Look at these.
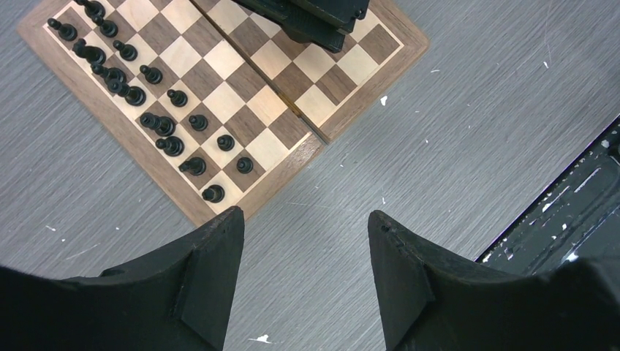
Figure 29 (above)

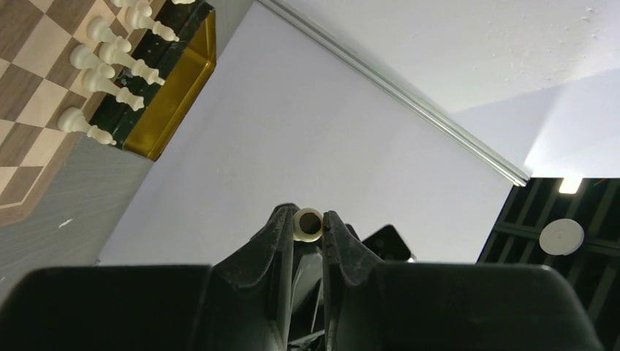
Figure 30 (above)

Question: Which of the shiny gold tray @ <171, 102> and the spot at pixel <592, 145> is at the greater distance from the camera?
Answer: spot at pixel <592, 145>

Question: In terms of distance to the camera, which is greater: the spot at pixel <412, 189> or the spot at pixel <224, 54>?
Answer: spot at pixel <412, 189>

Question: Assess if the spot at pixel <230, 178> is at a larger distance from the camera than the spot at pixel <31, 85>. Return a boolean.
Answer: True

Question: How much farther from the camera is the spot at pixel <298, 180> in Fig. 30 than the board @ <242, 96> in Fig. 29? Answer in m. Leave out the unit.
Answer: 0.489

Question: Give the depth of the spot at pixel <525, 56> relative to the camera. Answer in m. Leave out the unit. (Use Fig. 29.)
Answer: 0.342

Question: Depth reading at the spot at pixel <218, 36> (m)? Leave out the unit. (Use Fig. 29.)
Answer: 0.304

